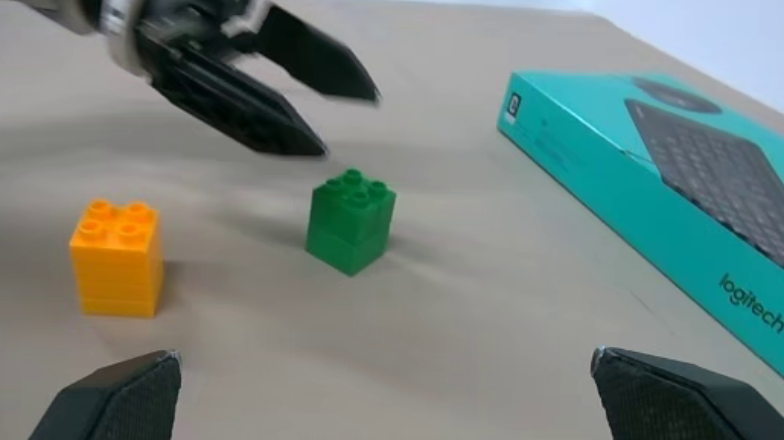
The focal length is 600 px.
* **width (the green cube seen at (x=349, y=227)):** 4.3 cm
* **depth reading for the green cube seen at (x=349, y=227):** 29.2 cm
